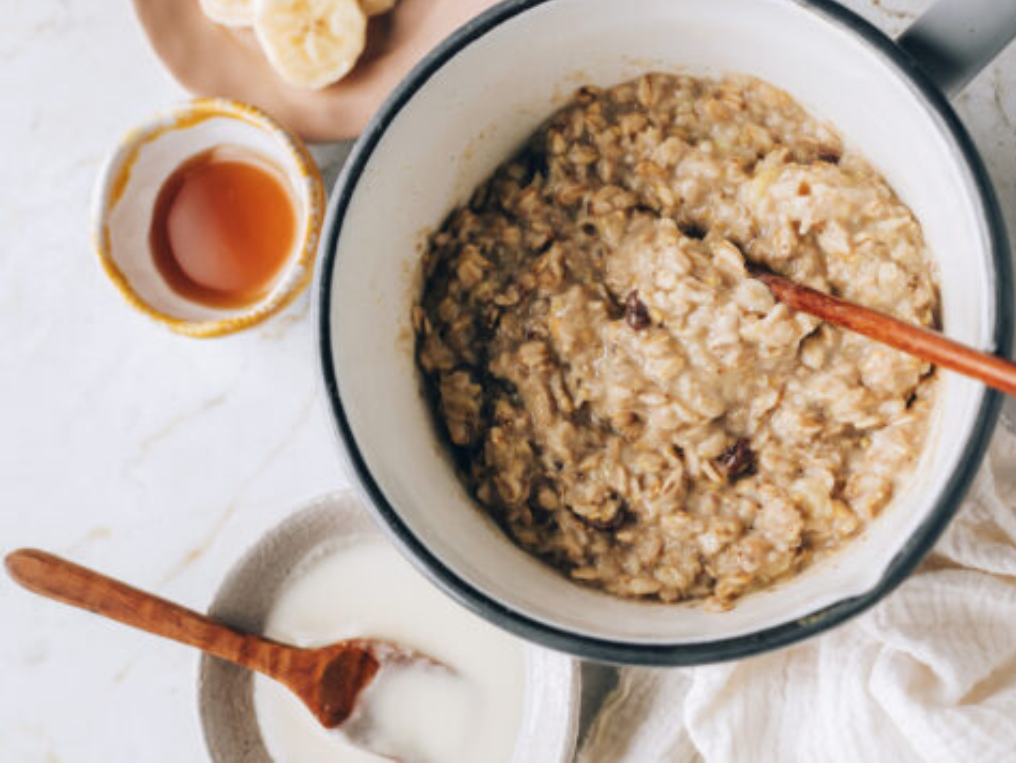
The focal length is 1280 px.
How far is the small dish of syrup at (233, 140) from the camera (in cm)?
40.0
